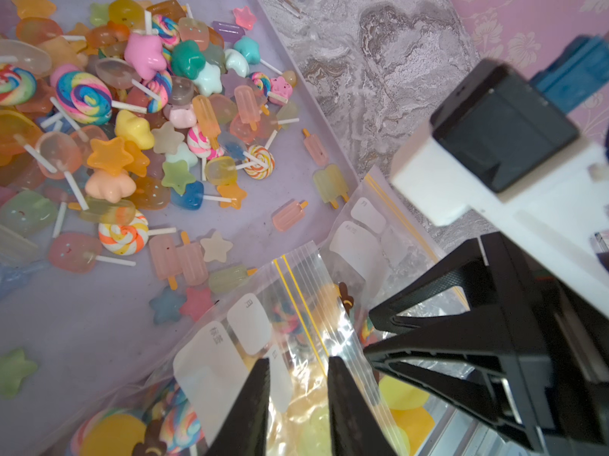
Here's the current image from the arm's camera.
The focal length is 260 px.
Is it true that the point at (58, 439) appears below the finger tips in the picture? Yes.
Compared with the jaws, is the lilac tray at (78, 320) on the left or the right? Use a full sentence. In the photo, the lilac tray at (78, 320) is found to the left of the gripper.
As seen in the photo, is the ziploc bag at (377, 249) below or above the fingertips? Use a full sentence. In the photo, the ziploc bag at (377, 249) is above the fingertips.
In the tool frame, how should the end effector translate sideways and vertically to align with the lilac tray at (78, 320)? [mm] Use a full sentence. Aligning the claw with the lilac tray at (78, 320) in the gripper frame takes 128 millimetres left and 25 millimetres down.
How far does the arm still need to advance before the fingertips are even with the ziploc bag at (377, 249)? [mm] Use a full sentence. Along the gripper's pointing direction, the ziploc bag at (377, 249) lies ahead of the fingertips by 101 millimetres.
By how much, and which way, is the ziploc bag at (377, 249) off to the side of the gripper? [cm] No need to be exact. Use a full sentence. Centering the tool tip on the ziploc bag at (377, 249) calls for a sideways translation of 6 centimetres right.
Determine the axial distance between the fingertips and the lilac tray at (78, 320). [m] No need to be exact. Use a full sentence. The forward distance from the fingertips along the gripper's pointing direction to the lilac tray at (78, 320) is 0.05 metres.
